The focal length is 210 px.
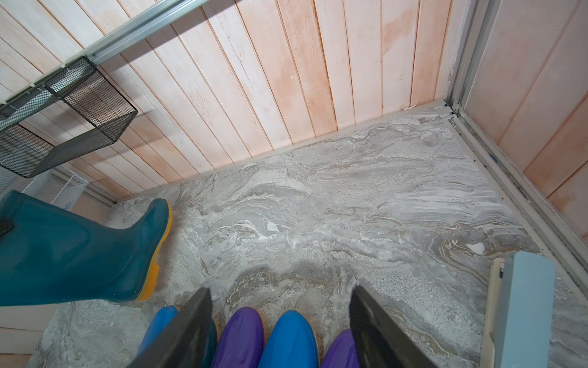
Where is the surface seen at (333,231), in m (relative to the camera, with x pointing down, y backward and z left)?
(0.094, -0.417, -0.104)

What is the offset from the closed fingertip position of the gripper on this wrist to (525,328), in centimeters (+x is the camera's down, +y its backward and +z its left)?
(9.7, -12.6, -26.2)

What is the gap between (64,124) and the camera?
58.1cm

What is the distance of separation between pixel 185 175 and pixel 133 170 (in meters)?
0.18

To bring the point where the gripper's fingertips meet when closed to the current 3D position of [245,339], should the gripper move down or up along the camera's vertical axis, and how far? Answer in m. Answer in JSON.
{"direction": "down", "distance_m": 0.183}

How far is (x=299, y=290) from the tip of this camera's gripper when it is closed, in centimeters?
31.8

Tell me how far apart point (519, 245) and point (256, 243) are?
442 millimetres

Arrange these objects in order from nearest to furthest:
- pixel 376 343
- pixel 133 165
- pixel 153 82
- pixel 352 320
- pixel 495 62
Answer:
pixel 376 343 < pixel 352 320 < pixel 495 62 < pixel 153 82 < pixel 133 165

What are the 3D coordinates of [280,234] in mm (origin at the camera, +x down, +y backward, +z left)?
(110, -457, 3)

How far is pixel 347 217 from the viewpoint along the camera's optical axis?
42.1 centimetres

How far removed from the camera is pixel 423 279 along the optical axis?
32.1 centimetres

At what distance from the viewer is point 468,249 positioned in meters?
0.32

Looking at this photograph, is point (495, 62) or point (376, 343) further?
point (495, 62)

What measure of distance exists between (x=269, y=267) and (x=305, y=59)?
42.8cm

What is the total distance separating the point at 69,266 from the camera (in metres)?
0.33

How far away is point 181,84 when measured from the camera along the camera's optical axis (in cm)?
50.4

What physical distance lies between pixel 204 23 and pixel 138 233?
440 millimetres

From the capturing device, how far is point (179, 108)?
54.8cm

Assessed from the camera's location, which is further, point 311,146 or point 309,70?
point 311,146

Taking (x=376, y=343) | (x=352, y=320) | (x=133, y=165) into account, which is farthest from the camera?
(x=133, y=165)

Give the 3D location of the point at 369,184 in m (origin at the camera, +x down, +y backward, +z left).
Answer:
(0.005, -0.442, -0.188)

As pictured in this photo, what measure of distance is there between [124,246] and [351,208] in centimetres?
47.3

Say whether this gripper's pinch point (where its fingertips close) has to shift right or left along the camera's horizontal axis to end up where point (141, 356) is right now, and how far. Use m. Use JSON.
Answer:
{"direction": "left", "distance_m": 0.041}

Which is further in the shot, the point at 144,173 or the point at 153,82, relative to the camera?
the point at 144,173

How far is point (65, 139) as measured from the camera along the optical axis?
2.020 ft

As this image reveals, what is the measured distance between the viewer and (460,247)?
1.069 feet

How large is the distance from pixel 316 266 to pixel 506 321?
0.811ft
